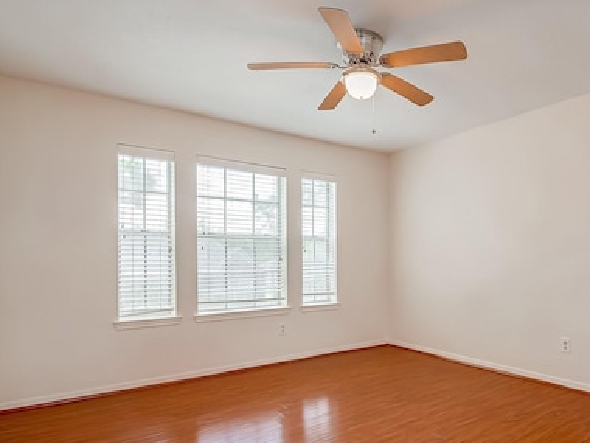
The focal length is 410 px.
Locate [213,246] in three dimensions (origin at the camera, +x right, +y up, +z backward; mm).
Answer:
(-810, -286, -4556)

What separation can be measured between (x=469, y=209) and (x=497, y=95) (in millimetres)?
1377

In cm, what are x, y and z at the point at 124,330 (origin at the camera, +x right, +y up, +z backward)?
(-152, -103, -406)

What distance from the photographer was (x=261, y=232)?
191 inches

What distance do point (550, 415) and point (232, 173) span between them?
3855 millimetres

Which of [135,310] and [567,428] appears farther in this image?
[135,310]

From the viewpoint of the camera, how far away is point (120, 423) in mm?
3205

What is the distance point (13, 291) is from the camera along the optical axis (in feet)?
12.3

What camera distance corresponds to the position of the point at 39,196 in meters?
3.90

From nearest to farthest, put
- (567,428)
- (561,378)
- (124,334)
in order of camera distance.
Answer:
(567,428) → (561,378) → (124,334)

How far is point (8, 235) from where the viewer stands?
12.4 feet

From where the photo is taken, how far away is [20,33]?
3.15 m

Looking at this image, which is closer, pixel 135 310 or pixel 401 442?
pixel 401 442

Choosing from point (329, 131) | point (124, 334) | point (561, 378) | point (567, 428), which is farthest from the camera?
point (329, 131)

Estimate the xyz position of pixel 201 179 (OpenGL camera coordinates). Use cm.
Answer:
(-92, 41, -456)

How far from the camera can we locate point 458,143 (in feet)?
15.2

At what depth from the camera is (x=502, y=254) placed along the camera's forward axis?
402 cm

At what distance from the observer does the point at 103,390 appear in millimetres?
3924

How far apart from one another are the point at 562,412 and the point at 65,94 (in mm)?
4929

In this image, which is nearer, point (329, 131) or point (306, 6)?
point (306, 6)

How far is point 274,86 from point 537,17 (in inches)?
81.2

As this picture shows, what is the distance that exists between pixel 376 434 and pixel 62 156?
11.4ft

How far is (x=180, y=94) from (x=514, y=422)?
3.90m
